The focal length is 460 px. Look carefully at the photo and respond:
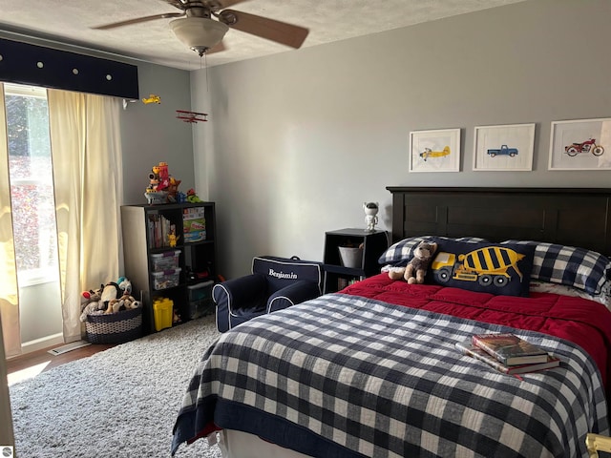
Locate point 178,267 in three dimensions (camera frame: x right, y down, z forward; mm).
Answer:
(-1188, 360, 4262)

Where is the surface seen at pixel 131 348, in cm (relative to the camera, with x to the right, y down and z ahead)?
(-140, 96, 368)

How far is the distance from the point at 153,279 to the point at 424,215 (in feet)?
7.86

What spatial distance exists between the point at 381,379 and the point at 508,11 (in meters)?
2.62

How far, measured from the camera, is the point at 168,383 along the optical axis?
306 centimetres

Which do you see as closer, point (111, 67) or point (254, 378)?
point (254, 378)

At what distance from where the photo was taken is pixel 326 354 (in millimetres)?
1836

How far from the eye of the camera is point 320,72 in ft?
12.8

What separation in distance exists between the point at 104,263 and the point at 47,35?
190cm

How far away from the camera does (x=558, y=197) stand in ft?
9.49

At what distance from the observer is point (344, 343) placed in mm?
1928

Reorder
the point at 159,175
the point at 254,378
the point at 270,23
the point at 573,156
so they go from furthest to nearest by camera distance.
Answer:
the point at 159,175, the point at 573,156, the point at 270,23, the point at 254,378

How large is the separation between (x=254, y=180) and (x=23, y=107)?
1996mm

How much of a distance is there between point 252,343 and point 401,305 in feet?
2.73

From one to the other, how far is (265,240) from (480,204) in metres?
2.10

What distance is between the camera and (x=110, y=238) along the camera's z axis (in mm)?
4090

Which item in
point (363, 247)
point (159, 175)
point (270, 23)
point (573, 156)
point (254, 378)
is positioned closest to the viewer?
point (254, 378)

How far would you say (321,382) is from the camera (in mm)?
1770

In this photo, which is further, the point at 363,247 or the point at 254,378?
the point at 363,247

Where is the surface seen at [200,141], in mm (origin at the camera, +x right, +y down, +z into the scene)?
(-1103, -921, 4824)

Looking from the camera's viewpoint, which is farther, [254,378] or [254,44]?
[254,44]

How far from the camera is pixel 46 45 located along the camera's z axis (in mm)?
3602

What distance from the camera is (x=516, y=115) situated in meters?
3.08
